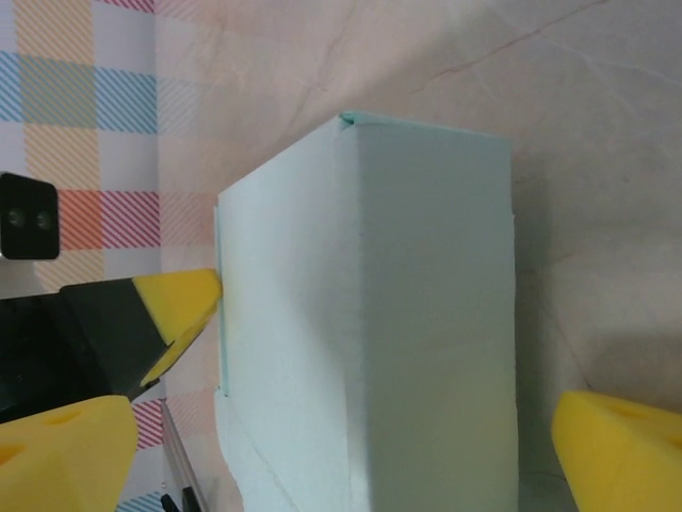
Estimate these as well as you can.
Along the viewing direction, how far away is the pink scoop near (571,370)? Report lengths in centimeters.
There isn't a pink scoop in this view.
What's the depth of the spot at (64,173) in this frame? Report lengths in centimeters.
About 59 cm.
